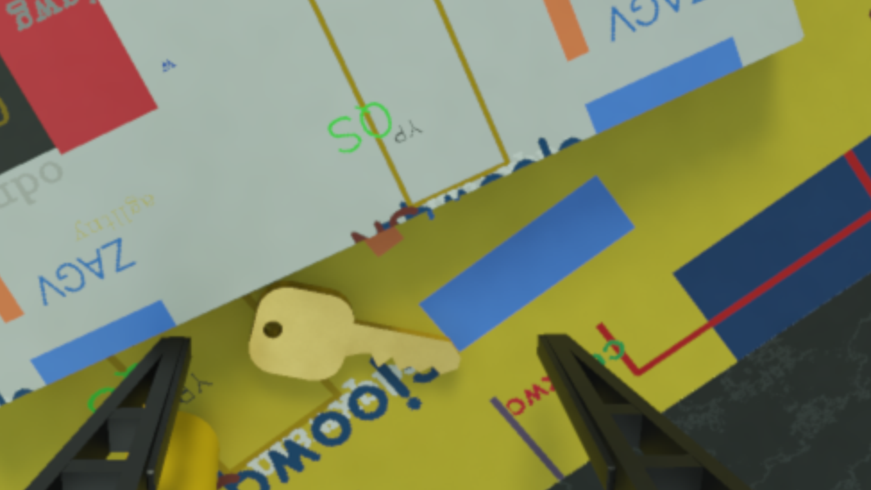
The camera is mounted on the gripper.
How much do the fingers need to go left or right to get in line with the key? -> The lateral move that lines the hand up with the key is 0.6 cm to the left.
How much do the fingers need to go left or right to get in line with the spot at pixel (x=496, y=299)? -> The lateral move that lines the hand up with the spot at pixel (x=496, y=299) is 2.7 cm to the right.
How much do the fingers need to go left or right to get in line with the spot at pixel (x=396, y=421)? -> The lateral move that lines the hand up with the spot at pixel (x=396, y=421) is 0.8 cm to the right.
In the approach direction, what's the distance between the fingertips and the spot at pixel (x=496, y=299)? -> Looking down the gripper's axis, the fingertips are behind the spot at pixel (x=496, y=299) by 0.9 cm.
How far must you still advance to be level with the spot at pixel (x=396, y=421)? -> The forward distance from the fingertips along the gripper's axis to the spot at pixel (x=396, y=421) is 0.9 cm.
Please report the up or down distance, in the wrist camera image, between the gripper's pointing line and the spot at pixel (x=496, y=299). -> Relative to where the jaws point in the wrist view, the spot at pixel (x=496, y=299) is 0.6 cm up.
In the wrist camera's image, what's the vertical gap between the spot at pixel (x=396, y=421) and the gripper's pointing direction? -> Seen from the wrist camera, the spot at pixel (x=396, y=421) sits off the gripper axis vertically, at 2.2 cm down.
